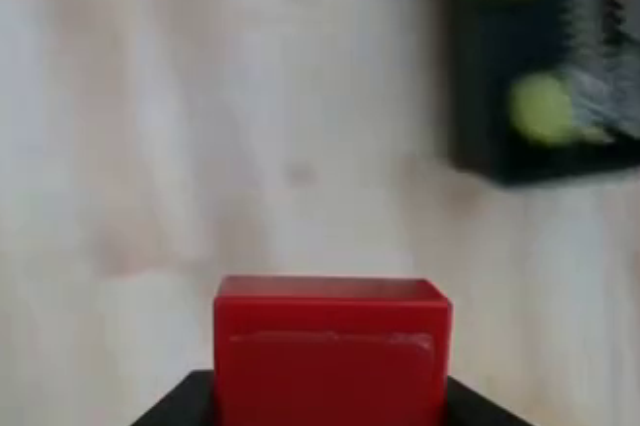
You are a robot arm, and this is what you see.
the red block at 327,341 depth from viewpoint (m) ... 0.089
